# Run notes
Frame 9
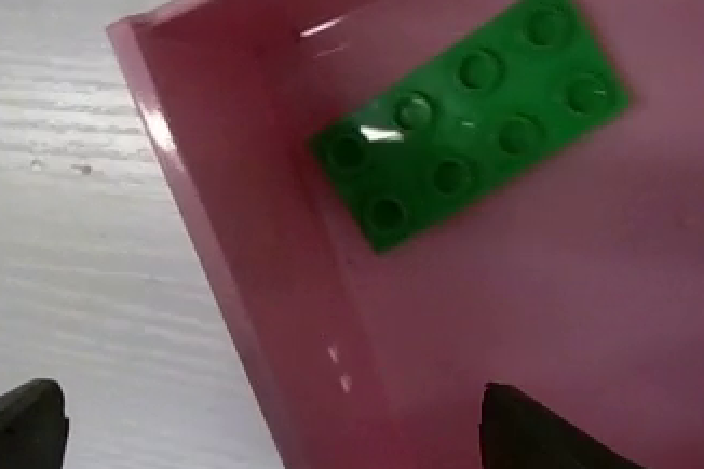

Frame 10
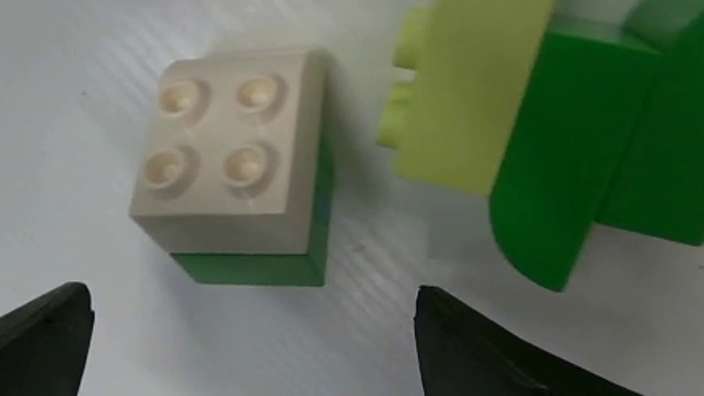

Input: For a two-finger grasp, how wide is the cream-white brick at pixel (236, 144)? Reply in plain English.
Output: Looks like 3.4 centimeters.
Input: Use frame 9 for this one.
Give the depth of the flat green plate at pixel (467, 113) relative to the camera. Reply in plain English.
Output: It's 18.8 centimeters away.
